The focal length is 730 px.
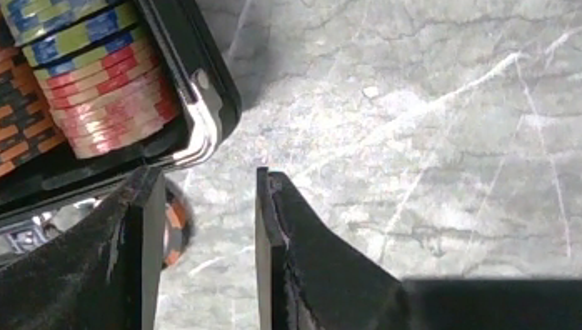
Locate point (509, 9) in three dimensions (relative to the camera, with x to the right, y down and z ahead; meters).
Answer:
(0.064, -0.046, 0.214)

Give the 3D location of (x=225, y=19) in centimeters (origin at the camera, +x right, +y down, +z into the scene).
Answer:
(-2.2, -5.0, 24.2)

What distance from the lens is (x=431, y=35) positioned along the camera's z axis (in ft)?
0.73

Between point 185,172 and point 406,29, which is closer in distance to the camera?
point 406,29

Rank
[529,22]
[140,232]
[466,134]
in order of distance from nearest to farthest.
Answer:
[140,232] → [529,22] → [466,134]

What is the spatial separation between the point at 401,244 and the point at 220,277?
0.07 meters

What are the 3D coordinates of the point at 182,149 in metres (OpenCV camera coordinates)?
(-0.034, -0.005, 0.226)

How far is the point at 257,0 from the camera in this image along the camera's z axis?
9.29 inches

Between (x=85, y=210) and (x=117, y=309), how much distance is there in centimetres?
19.1

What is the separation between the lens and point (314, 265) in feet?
0.31

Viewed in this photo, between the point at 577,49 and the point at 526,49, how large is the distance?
0.01 m

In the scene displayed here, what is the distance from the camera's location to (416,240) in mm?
255

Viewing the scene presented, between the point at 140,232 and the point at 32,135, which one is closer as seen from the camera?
the point at 140,232

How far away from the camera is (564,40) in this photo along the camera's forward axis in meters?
0.21

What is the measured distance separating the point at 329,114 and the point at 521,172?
63 mm

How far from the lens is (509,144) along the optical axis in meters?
0.23

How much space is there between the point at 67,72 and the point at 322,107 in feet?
0.28

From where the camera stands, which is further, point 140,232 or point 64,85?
point 64,85

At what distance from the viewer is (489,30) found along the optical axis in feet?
0.72

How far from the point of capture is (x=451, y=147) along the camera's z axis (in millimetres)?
237

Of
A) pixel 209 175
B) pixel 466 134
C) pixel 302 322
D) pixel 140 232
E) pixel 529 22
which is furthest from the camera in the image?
pixel 209 175

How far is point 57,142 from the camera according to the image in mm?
242

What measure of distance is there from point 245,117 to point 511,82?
0.292 ft
